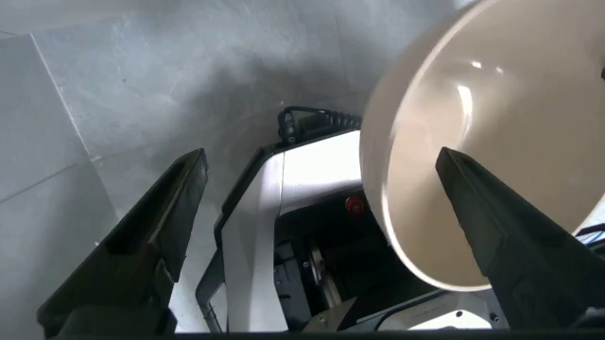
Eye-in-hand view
> From where this photo was taken, how far away is the surface at (333, 71)?
A. 661 millimeters
B. 1054 millimeters
A. 661 millimeters
> I need to know: is the surface at (285, 174) nearer the camera than the surface at (229, 22) is?
A. Yes
B. No
A. Yes
> camera to the surface at (406, 23) distance pls
A. 132 millimeters
B. 226 millimeters
C. 664 millimeters
D. 387 millimeters
C. 664 millimeters
